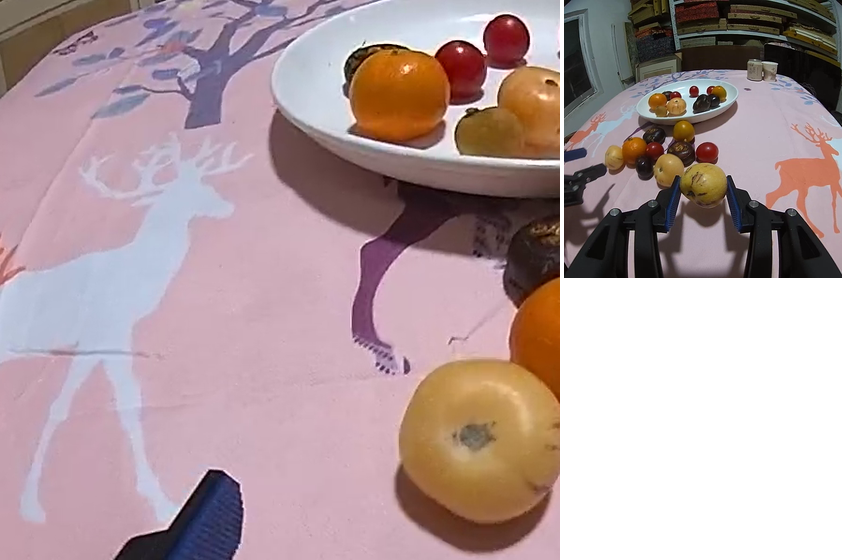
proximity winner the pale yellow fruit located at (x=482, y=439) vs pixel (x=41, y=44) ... The pale yellow fruit located at (x=482, y=439)
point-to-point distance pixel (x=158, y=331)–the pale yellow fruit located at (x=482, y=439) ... 137 millimeters
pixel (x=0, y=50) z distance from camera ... 1311 millimeters
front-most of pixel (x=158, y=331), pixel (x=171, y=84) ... Pixel (x=158, y=331)
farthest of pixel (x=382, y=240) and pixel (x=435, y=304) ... Pixel (x=382, y=240)
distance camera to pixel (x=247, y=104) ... 355 millimeters
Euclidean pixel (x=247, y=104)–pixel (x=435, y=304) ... 212 millimeters
